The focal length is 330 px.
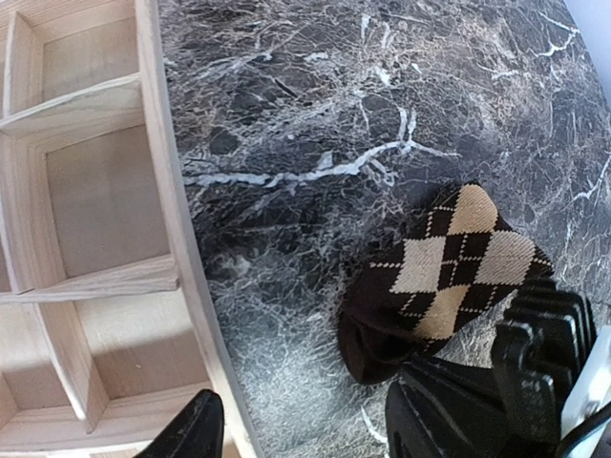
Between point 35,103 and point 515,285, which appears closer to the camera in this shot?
point 35,103

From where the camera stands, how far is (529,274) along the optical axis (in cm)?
17.0

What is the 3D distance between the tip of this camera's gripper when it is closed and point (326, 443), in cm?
13.6

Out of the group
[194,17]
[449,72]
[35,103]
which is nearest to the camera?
[35,103]

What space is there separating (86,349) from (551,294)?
0.21 metres

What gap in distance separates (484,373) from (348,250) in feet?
0.34

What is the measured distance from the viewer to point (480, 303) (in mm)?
185

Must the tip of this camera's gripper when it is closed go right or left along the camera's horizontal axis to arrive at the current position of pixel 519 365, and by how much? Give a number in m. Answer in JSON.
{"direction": "right", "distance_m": 0.055}

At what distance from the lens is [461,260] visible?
0.622 ft

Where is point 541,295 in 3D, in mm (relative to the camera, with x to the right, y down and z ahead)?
(71, 19, 76)

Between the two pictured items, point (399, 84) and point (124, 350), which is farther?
point (399, 84)

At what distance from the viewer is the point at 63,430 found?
117 mm

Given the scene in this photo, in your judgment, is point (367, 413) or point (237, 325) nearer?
point (237, 325)

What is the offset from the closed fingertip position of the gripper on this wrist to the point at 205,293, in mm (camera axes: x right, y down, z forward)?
(-49, -19, 72)

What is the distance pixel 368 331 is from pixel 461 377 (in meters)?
0.06

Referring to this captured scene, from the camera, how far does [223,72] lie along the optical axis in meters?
0.17

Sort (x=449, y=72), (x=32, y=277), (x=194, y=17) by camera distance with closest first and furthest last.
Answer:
1. (x=32, y=277)
2. (x=194, y=17)
3. (x=449, y=72)

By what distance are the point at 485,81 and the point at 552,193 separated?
0.12 metres

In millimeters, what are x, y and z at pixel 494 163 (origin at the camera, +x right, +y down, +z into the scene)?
(153, -52, 220)

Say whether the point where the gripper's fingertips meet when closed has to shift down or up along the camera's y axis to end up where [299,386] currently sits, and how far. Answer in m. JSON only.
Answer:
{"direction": "down", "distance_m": 0.043}

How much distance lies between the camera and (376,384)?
0.20m

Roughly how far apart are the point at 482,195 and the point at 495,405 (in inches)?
5.27

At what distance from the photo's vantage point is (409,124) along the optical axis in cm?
20.1

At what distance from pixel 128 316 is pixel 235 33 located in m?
0.17

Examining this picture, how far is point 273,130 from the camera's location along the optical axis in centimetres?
17.9

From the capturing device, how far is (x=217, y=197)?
172 mm

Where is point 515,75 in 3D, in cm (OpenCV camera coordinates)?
(19.9, -14.1, 23.1)
